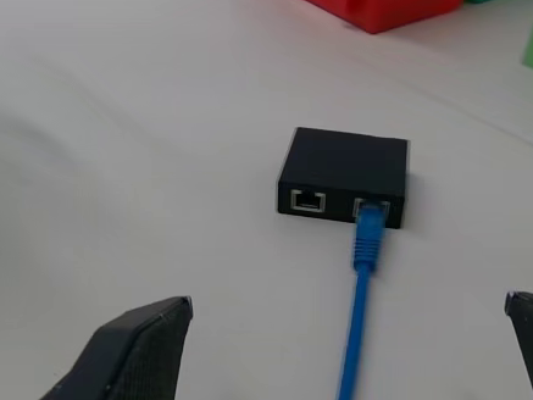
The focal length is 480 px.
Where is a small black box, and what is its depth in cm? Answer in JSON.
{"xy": [336, 170], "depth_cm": 21.0}
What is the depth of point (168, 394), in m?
0.088
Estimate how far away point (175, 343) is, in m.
0.092
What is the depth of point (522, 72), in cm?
33.5
